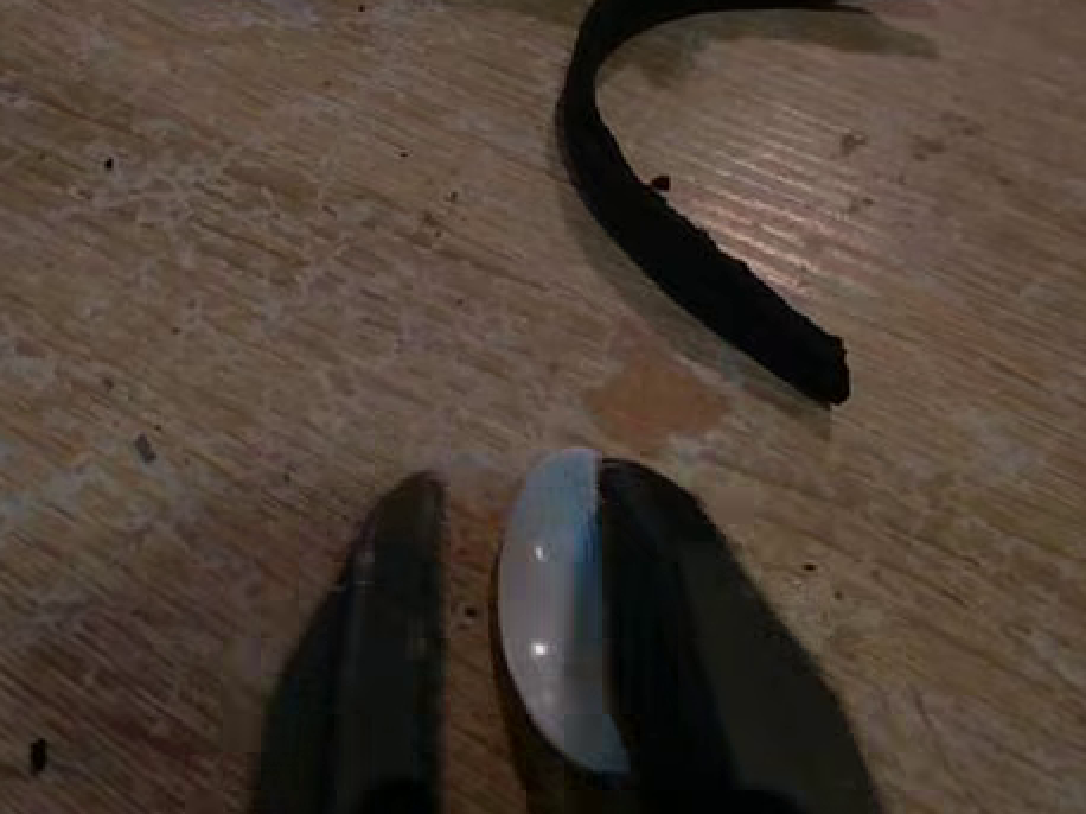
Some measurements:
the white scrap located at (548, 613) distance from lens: 10 centimeters.
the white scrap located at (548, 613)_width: 1 centimeter.
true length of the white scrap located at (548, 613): 3 centimeters.
